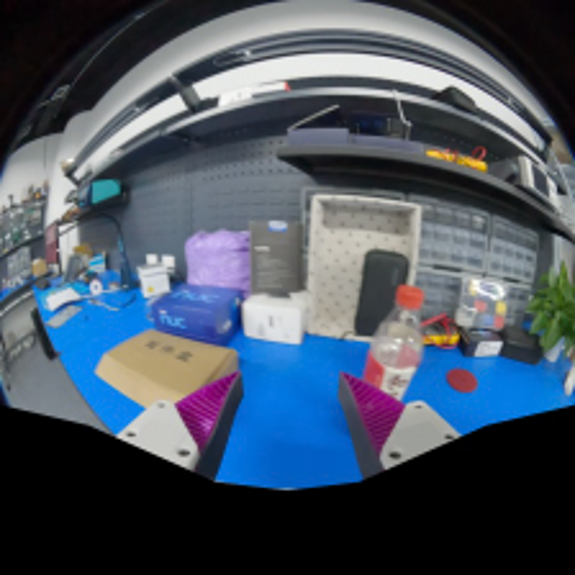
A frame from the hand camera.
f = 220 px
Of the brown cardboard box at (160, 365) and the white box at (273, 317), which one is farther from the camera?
the white box
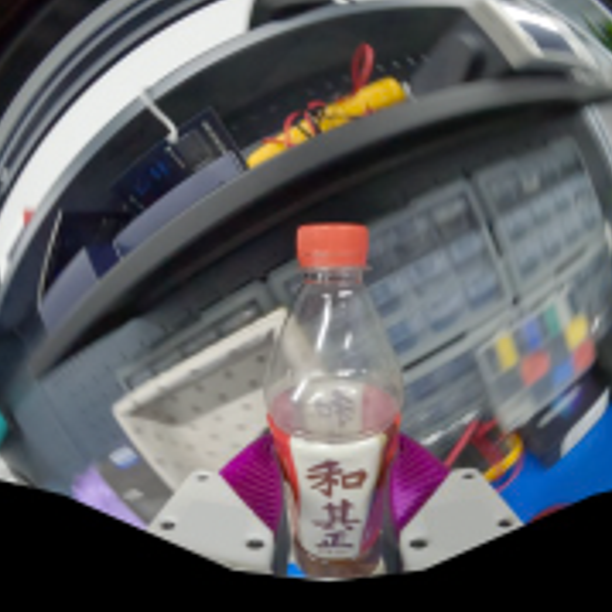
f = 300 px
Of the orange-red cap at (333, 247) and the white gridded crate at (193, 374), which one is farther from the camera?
the white gridded crate
